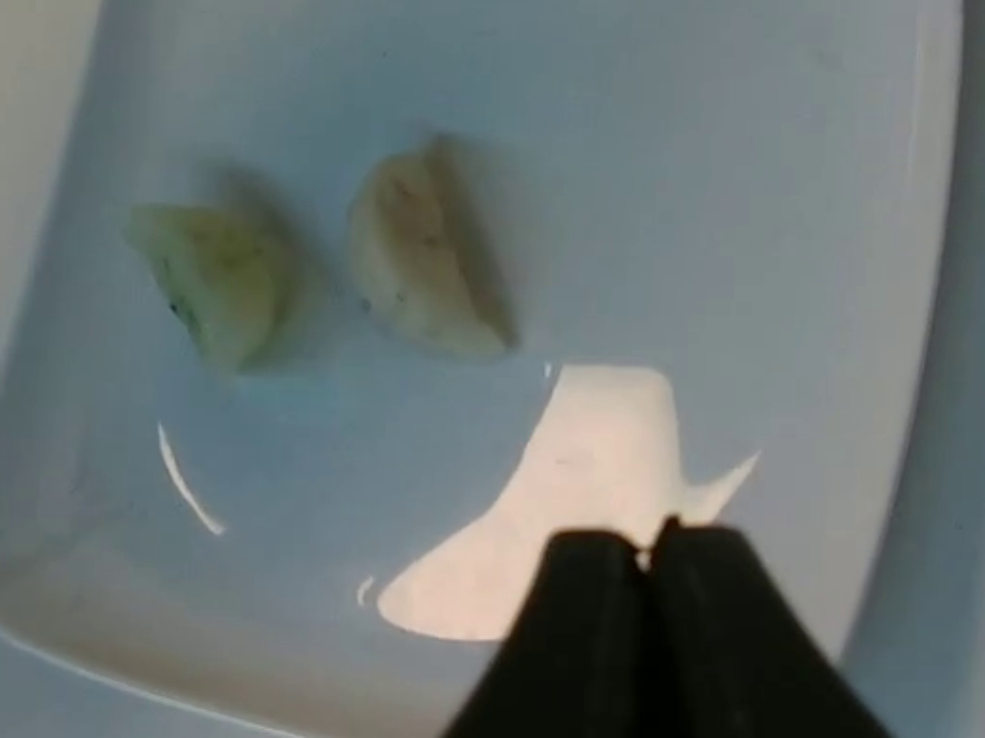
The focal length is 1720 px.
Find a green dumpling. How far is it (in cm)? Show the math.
Pixel: (213, 279)
Endpoints: (167, 302), (271, 232)
Span in the image = √((271 - 167)² + (302 - 232)²) = 125 px
True span ≈ 3.1 cm
Distance = focal length · true span / span in the image = 1720 · 3.1 / 125 = 42.7 cm
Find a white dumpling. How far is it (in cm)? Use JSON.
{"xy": [422, 251], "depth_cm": 39.2}
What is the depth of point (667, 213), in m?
0.39
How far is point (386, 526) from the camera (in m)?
0.40
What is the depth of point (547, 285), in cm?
39.4
